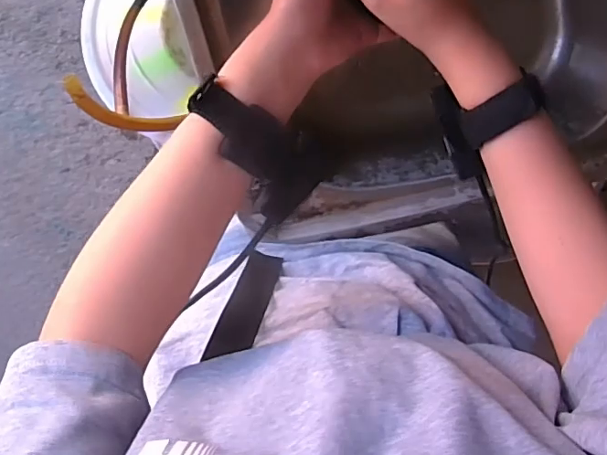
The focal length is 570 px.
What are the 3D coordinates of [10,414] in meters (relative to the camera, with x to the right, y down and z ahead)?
(-0.141, 0.098, 0.243)

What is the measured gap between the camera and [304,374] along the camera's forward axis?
0.931 ft

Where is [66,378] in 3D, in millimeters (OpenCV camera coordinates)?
(-117, 80, 263)

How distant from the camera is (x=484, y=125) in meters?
0.337

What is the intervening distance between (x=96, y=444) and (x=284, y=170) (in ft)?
0.679

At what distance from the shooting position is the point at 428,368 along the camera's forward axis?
27.8 centimetres

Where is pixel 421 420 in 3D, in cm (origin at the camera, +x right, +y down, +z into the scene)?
(5.4, 9.0, 24.5)

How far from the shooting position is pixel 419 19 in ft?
1.062

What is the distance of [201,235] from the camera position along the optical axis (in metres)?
0.330

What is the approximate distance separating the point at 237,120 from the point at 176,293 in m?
0.109

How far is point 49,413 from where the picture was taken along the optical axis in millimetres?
241

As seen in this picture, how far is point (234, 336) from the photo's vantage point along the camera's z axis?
1.354 feet

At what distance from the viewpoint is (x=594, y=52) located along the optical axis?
51.8 cm

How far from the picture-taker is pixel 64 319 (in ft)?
0.953
